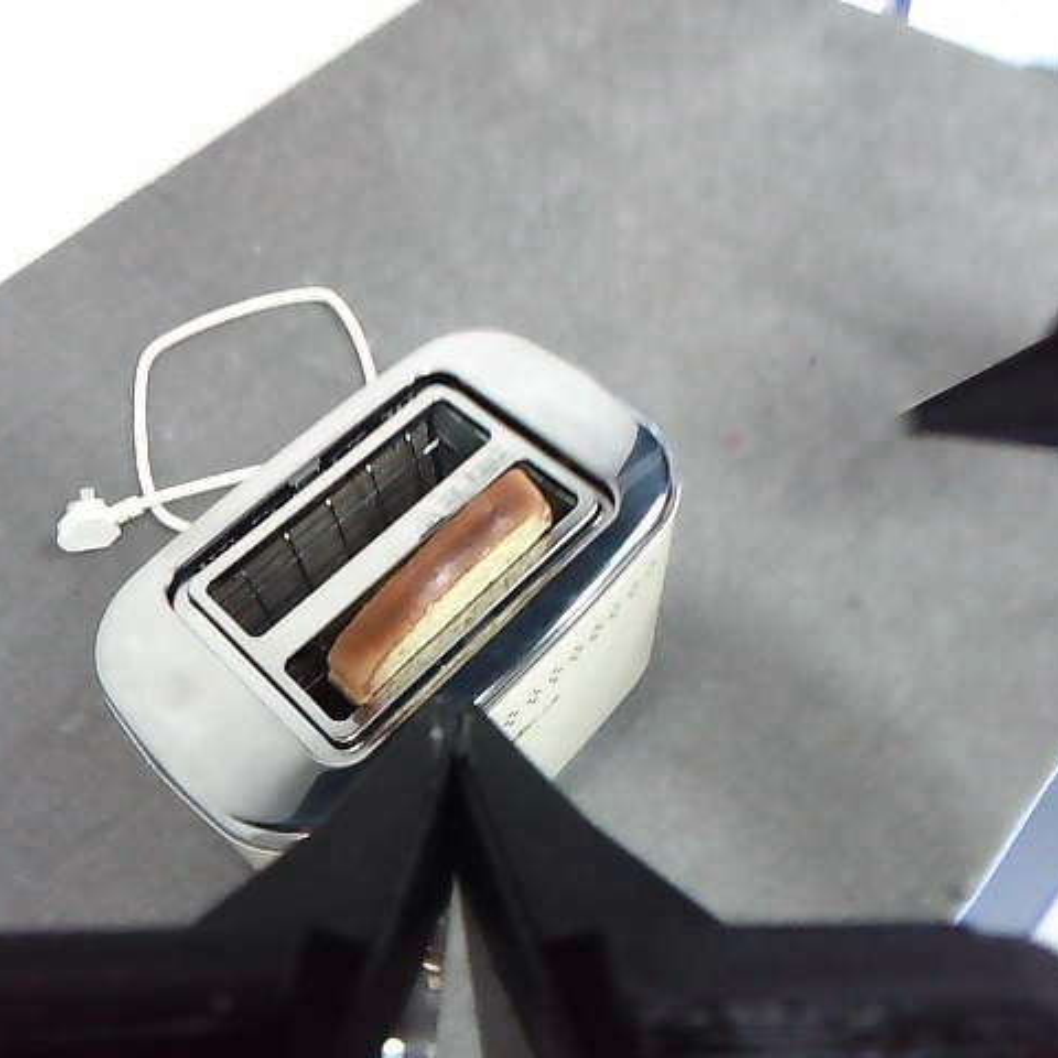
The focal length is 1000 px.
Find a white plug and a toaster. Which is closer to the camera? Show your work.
White plug: at (91, 523), depth: about 64.3 cm
Toaster: at (219, 633), depth: about 40.5 cm
Depths: 40.5 < 64.3
Closer: toaster
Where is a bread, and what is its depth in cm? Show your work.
Location: (503, 523)
Edges: (333, 683), (536, 488)
Apparent size = sqrt((536 - 333)^2 + (683 - 488)^2) = 281 px
Actual size: about 10.7 cm
Distance from the camera = focal length * actual size / apparent size = 1000 * 10.7 / 281 = 38.1 cm
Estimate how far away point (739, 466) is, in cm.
64.8
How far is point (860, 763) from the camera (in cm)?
53.7
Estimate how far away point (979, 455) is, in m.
0.636
